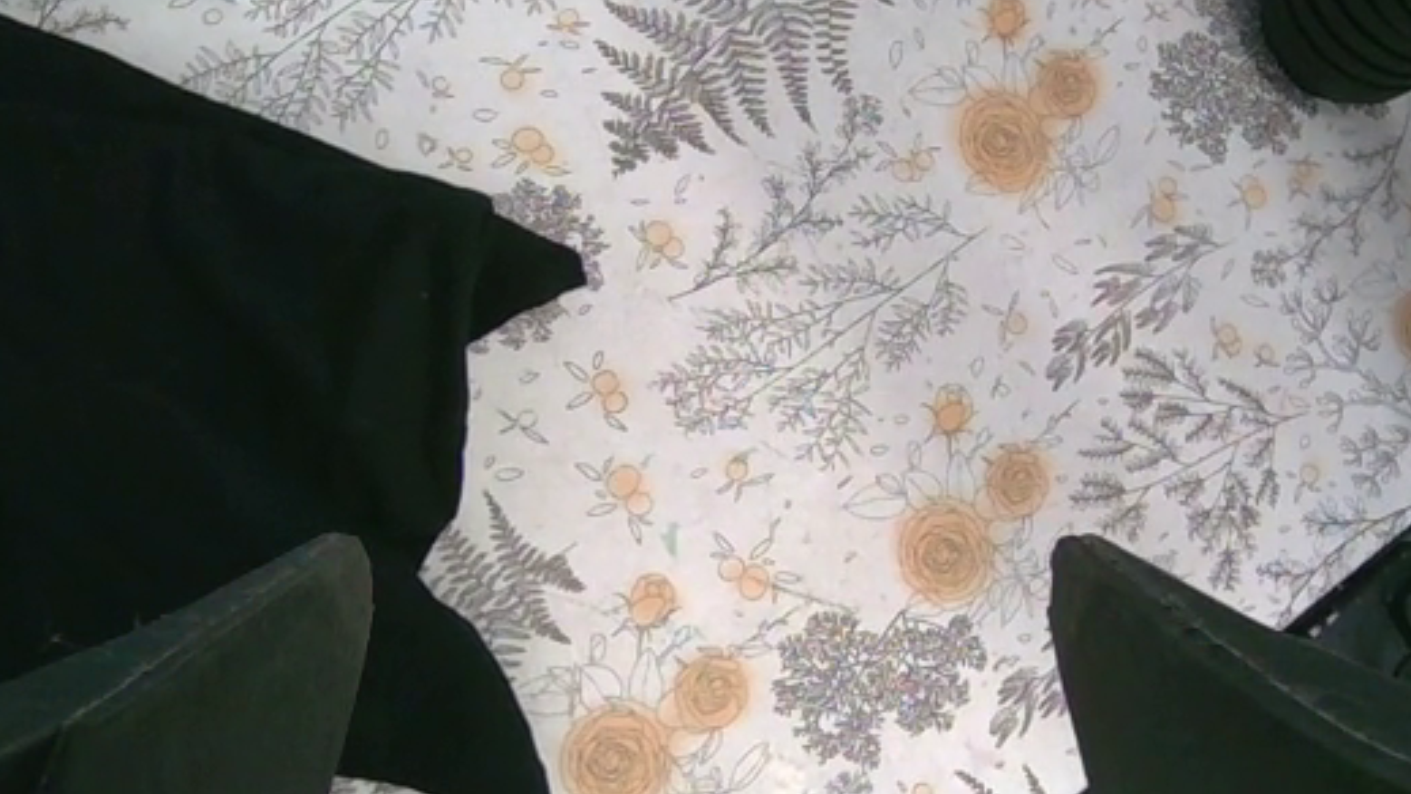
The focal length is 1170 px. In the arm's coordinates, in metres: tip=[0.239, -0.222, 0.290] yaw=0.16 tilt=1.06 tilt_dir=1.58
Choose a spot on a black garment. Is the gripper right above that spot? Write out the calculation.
Black garment: at (153, 357)
Spot straight below the gripper: (526, 582)
Error right in the image ≈ -0.120 m
Error up in the image ≈ 0.068 m
Image right, in the arm's axes = (cos(yaw), sin(yaw)) = (cos(0.16), sin(0.16)) = (0.987, 0.159)
Image up, in the arm's axes = (-sin(yaw), cos(yaw)) = (-0.159, 0.987)
Move = error right × image right + error up × image up = -0.120 × (0.987, 0.159) + 0.068 × (-0.159, 0.987) = (-0.129, 0.048) m
New position = tip + move = (0.239, -0.222) + (-0.129, 0.048) = (0.110, -0.174) m
Distance to move = √((-0.129)² + 0.048²) = 0.138 m
Lined up (within 0.02 m)? 0.138 ≥ 0.02, so no
